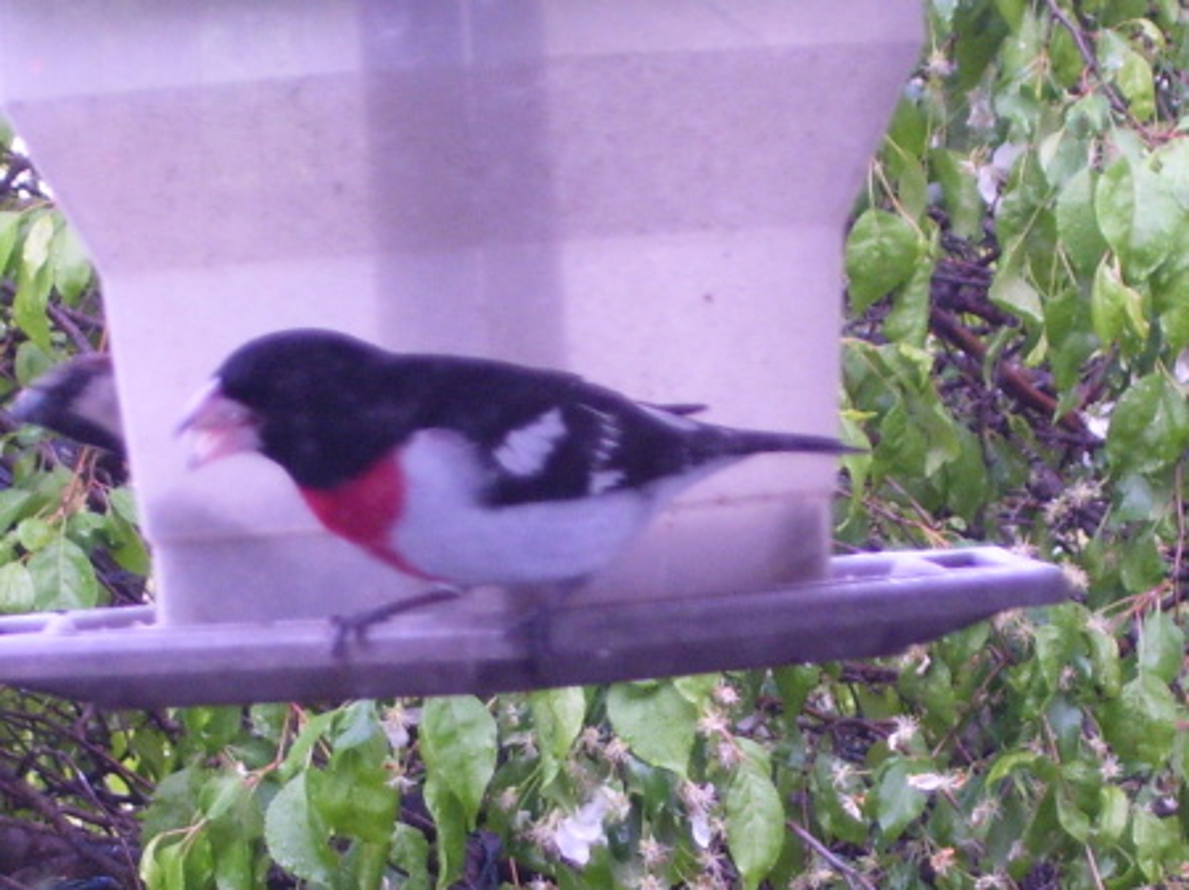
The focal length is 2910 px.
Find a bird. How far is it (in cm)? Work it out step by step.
Pixel: (463, 455)
Edges: (183, 418), (849, 450)
Span in the image = sqrt((849 - 183)^2 + (450 - 418)^2) = 667 px
Actual span: about 18.5 cm
Depth = focal length * actual span / span in the image = 2910 * 18.5 / 667 = 80.7 cm
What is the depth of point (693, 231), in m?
0.842
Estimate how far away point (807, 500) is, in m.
0.907
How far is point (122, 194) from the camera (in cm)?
84.7
